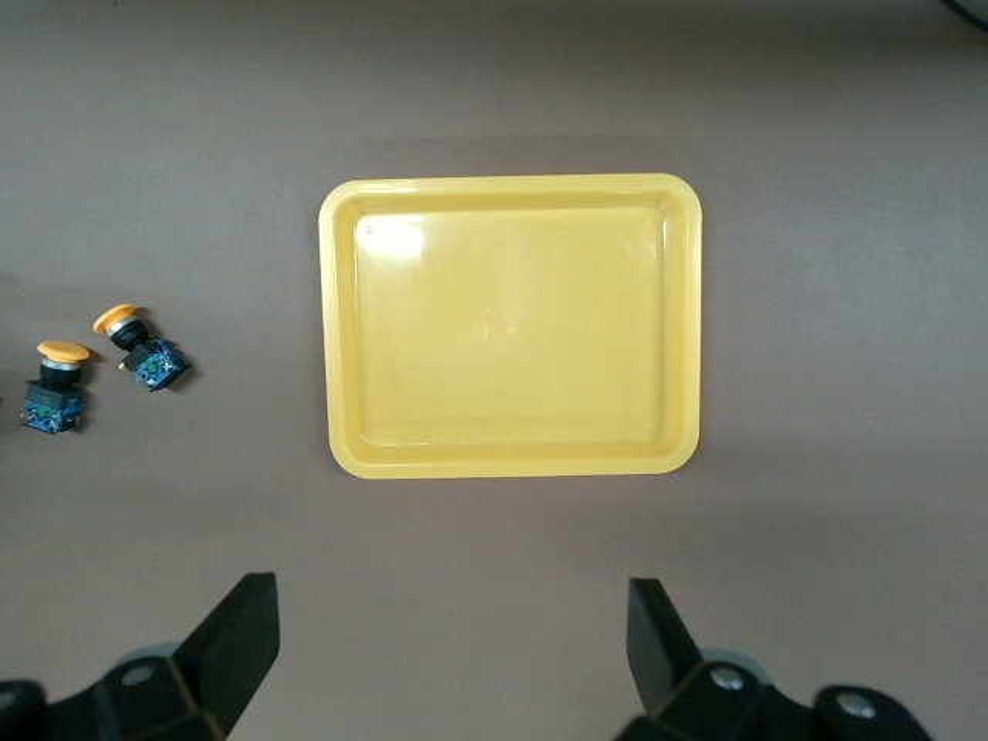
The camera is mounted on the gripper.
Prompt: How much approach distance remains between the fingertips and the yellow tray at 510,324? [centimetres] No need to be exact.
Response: Approximately 40 centimetres.

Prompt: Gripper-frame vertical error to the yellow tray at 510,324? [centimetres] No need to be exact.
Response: 6 centimetres up.

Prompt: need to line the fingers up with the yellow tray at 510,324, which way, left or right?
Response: Right.

